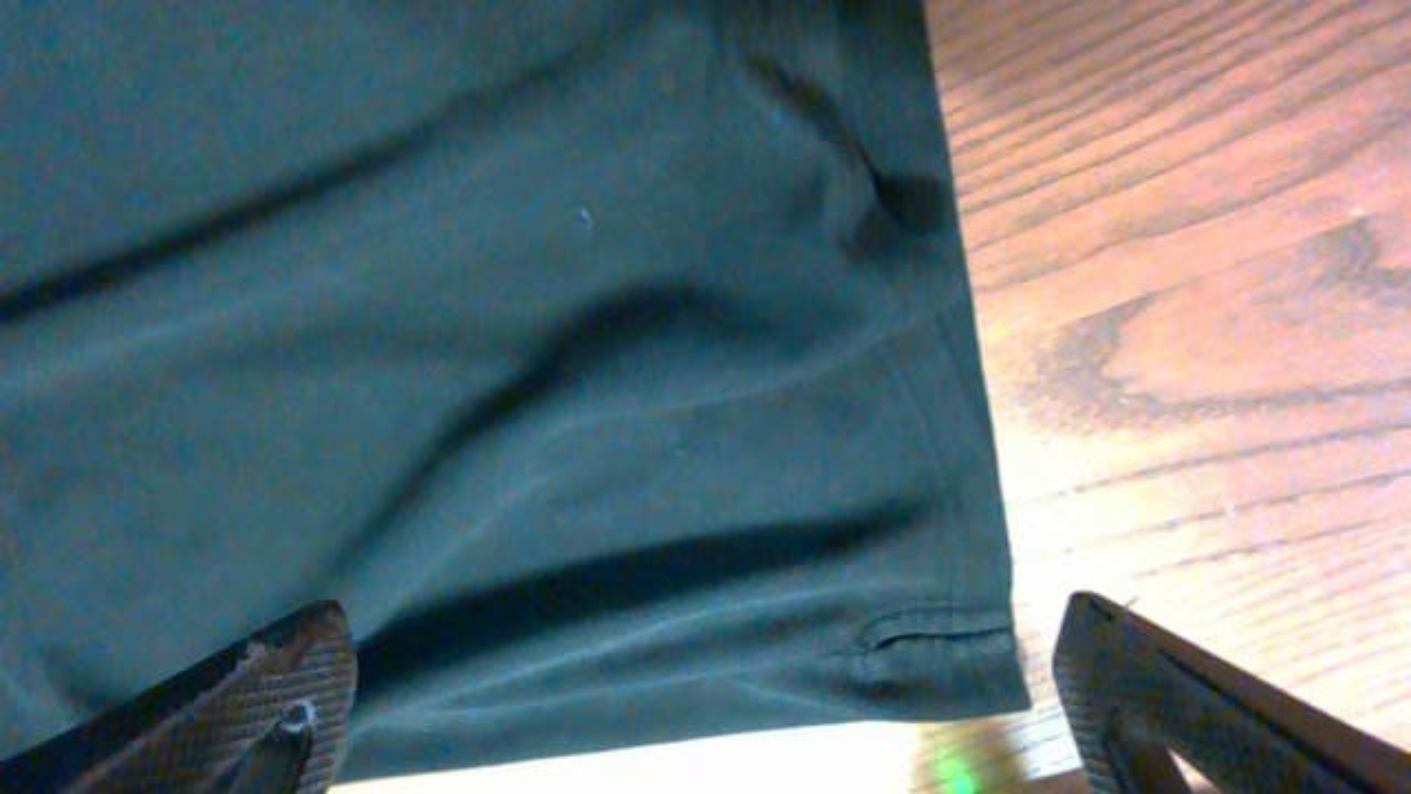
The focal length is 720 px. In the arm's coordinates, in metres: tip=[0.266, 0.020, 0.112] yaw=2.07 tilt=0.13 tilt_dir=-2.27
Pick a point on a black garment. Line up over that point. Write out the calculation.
Black garment: at (492, 360)
Going straight down, the gripper lands at: (721, 385)
Gap right in the image: about -0.069 m
Gap up in the image: about 0.006 m
Image right, in the arm's axes = (cos(yaw), sin(yaw)) = (cos(2.07), sin(2.07)) = (-0.479, 0.878)
Image up, in the arm's axes = (-sin(yaw), cos(yaw)) = (-0.878, -0.479)
Move = gap right * image right + gap up * image up = -0.069 * (-0.479, 0.878) + 0.006 * (-0.878, -0.479) = (0.028, -0.063) m
Goal = tip + move = (0.266, 0.020) + (0.028, -0.063) = (0.294, -0.043) m
Distance to move = sqrt(0.028^2 + (-0.063)^2) = 0.069 m
Lined up to begin with (within 0.02 m)? 0.069 >= 0.02, so no
